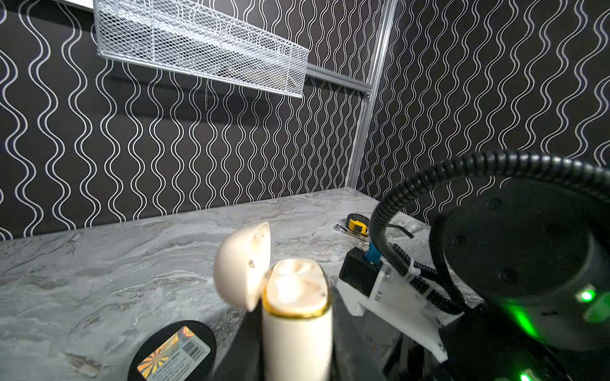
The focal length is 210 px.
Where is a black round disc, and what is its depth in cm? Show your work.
Position in the image: (175, 354)
Edge pixels: (138, 350), (216, 350)
Apparent size = 216 - 138 = 78 px
Real size ~ 8.1 cm
Distance from the camera = focal length * real size / apparent size = 210 * 8.1 / 78 = 21.8 cm
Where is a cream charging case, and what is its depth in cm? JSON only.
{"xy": [297, 330], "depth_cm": 5.8}
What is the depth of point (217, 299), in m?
0.331
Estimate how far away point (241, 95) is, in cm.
60.0
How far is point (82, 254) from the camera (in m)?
0.367
